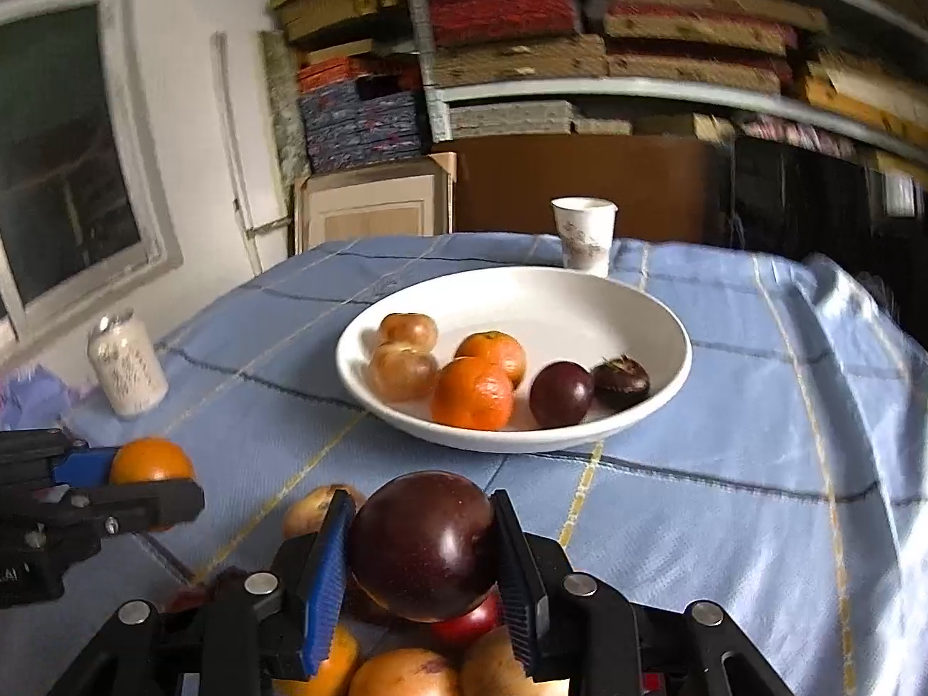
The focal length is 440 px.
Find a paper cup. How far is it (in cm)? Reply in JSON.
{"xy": [587, 221], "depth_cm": 42.6}
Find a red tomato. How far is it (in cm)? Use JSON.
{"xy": [456, 633], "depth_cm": 14.3}
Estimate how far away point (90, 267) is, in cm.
105.2
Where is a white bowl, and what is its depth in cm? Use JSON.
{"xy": [587, 320], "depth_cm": 35.8}
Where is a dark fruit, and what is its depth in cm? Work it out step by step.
Position in the image: (563, 386)
Endpoints: (529, 394), (592, 394)
Size in pixels = 592 − 529 = 63 px
Real size ≈ 3.6 cm
Distance = focal length × real size ÷ size in pixels = 440 × 3.6 ÷ 63 = 25.1 cm
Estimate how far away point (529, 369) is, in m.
0.32
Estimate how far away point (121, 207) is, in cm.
108.7
